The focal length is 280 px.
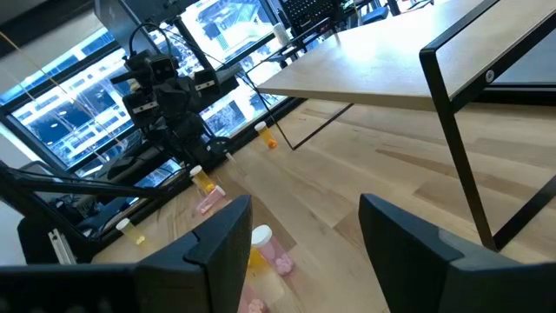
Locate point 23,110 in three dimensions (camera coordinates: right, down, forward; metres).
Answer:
(-2.712, -0.478, 2.886)

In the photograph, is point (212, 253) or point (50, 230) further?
point (50, 230)

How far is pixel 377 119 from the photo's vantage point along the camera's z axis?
0.51m

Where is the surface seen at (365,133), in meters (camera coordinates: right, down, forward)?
(0.143, -0.041, 0.497)

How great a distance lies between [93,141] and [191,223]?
329.9 cm

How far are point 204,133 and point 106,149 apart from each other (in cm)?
308.7

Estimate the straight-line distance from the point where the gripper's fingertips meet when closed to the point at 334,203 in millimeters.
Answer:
286

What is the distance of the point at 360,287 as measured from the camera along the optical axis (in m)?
0.27

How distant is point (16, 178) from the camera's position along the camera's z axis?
1.938 ft

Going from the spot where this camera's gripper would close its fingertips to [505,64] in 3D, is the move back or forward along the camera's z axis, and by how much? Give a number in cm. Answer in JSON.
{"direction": "forward", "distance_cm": 6.9}

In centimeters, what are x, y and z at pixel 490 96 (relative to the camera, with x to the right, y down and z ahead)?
(28.6, -8.3, 38.7)

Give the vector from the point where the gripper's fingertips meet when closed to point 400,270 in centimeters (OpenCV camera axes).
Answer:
(2.1, 1.3, -3.2)

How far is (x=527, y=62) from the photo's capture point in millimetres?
385

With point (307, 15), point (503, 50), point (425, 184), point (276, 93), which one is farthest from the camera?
point (307, 15)

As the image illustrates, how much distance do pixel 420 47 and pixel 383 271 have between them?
0.24 m

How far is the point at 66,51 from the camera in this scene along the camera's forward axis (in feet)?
9.49

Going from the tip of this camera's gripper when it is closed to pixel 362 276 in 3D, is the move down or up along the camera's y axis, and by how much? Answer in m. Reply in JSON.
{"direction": "down", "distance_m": 0.099}

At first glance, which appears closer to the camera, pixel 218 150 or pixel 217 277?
pixel 217 277

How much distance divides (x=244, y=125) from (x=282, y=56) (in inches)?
70.54

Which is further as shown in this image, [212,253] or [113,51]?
[113,51]

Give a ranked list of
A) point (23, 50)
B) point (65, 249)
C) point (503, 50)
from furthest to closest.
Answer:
point (23, 50) > point (65, 249) > point (503, 50)

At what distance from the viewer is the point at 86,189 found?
2.118 ft

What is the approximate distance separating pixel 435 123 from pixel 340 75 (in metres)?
0.19

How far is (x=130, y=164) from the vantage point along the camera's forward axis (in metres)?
1.03

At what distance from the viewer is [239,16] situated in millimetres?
3224

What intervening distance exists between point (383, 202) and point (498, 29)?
0.20 meters

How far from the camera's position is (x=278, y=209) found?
44.1cm
